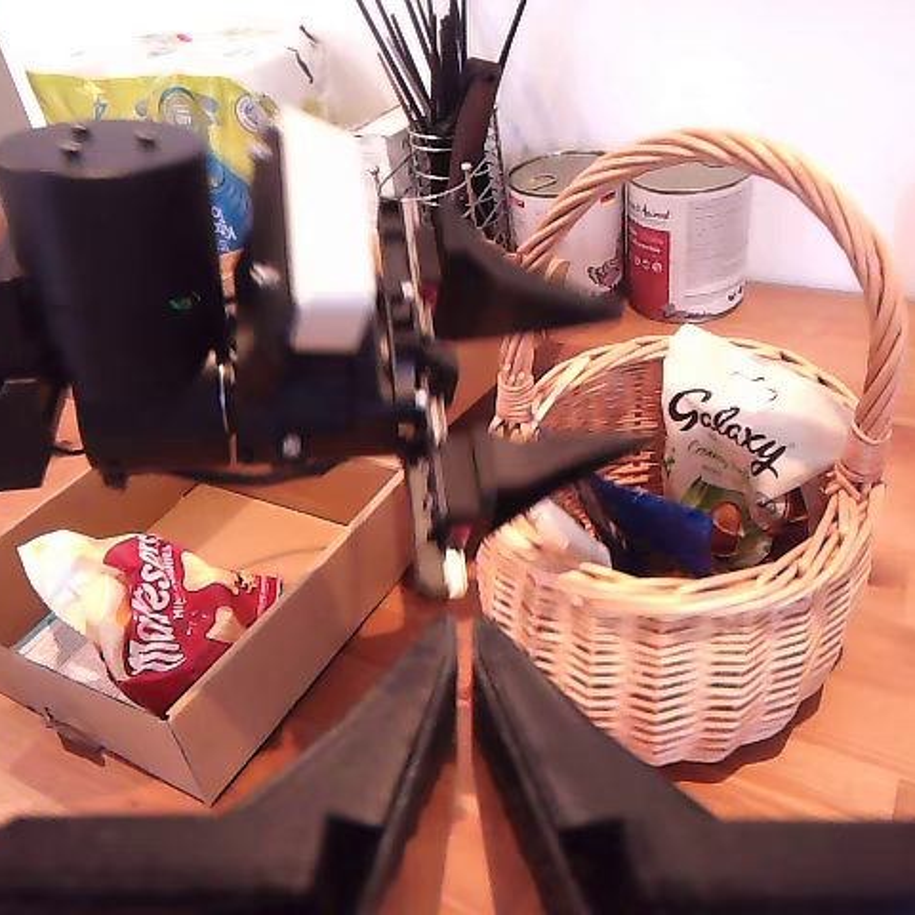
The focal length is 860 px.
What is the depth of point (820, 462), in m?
0.412
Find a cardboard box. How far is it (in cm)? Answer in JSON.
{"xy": [256, 534], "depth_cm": 59.2}
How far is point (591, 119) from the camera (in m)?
0.792
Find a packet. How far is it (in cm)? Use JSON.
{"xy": [755, 429], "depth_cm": 43.2}
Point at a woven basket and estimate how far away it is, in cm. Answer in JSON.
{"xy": [696, 668], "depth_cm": 35.5}
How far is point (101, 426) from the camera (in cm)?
28.2
